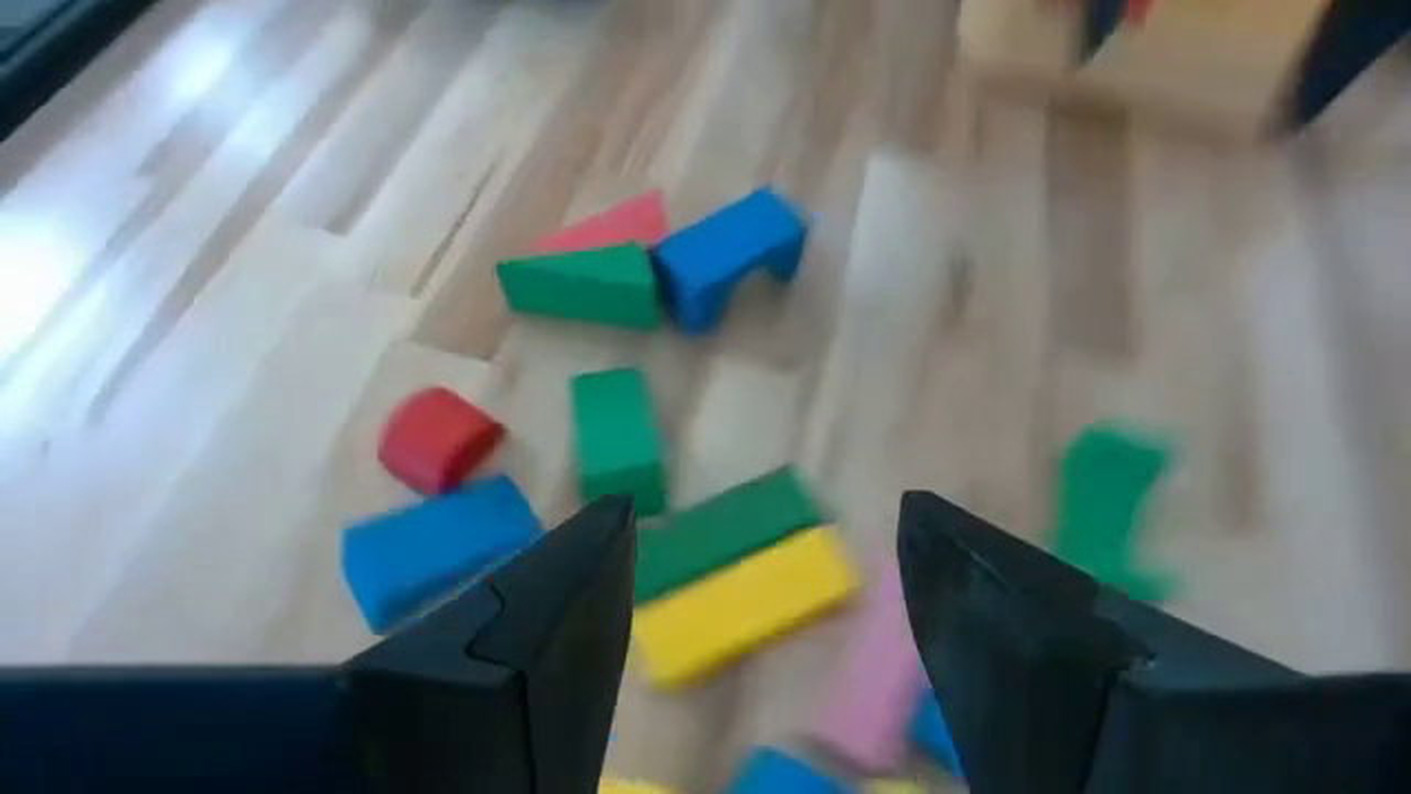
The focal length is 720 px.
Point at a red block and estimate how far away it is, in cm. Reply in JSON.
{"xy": [444, 433], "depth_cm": 25.7}
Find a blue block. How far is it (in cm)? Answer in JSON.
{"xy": [424, 548], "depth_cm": 24.2}
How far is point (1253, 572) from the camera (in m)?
0.26
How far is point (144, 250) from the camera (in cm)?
31.6
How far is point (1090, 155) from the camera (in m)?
0.37
